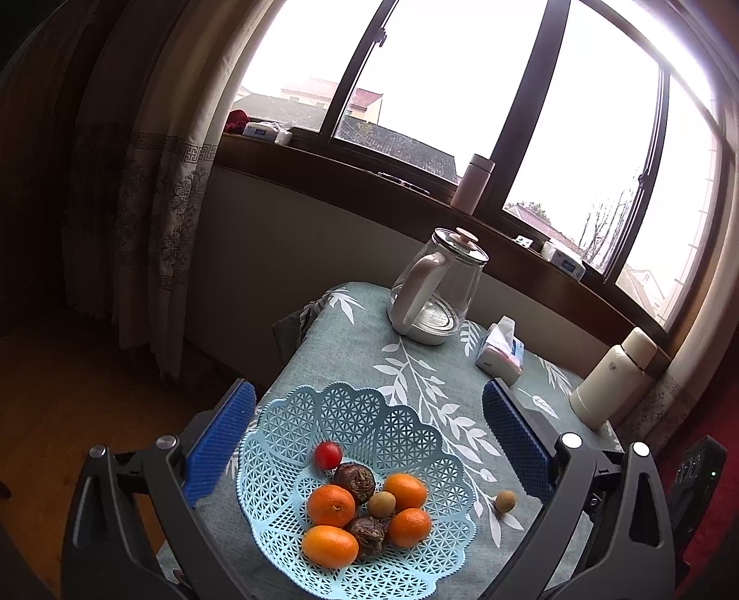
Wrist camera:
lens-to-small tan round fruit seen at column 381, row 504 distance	20 cm
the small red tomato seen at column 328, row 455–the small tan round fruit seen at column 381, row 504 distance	7 cm
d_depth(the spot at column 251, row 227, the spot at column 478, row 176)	16 cm
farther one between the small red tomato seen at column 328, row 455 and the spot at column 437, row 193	The spot at column 437, row 193
